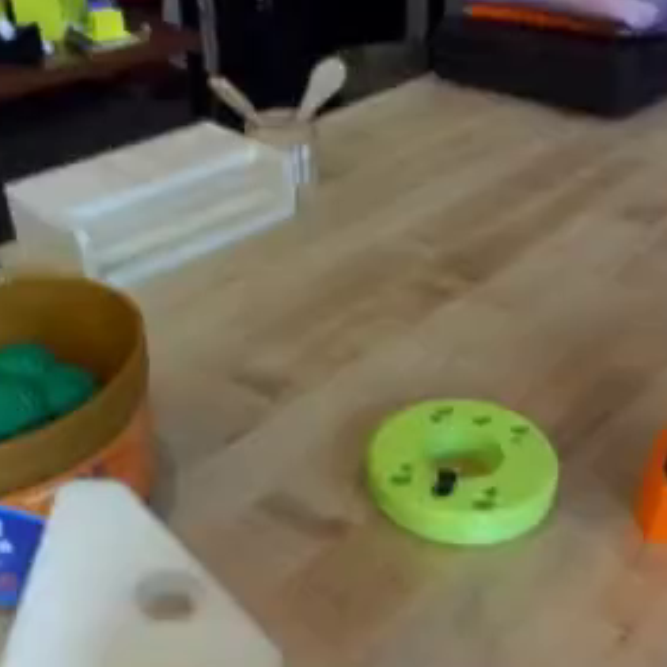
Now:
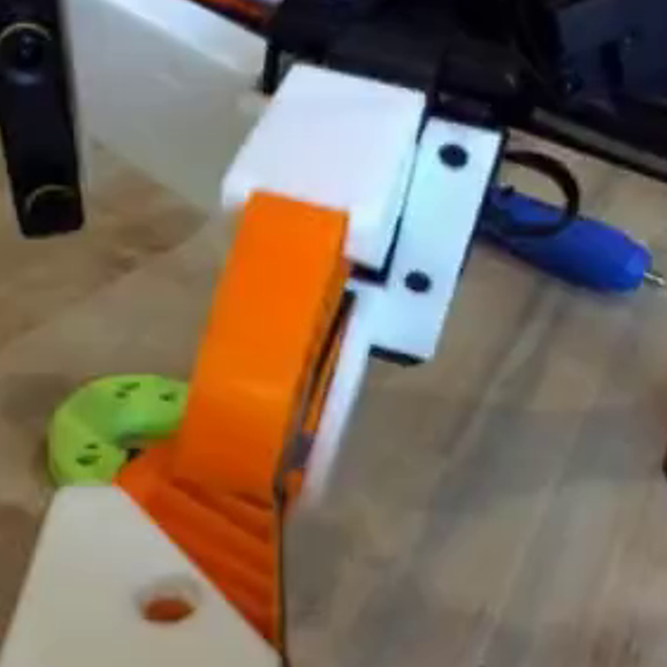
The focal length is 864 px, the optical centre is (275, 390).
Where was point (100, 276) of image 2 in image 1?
[421, 305]
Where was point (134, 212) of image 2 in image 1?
[453, 245]
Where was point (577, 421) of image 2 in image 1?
out of view
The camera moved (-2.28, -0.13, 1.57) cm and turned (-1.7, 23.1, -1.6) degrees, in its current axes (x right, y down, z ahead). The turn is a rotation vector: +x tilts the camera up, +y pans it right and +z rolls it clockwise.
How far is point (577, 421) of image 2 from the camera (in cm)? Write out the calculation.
Same point in image 1: out of view, so can't triangulate
Estimated depth ≈ 51.2 cm
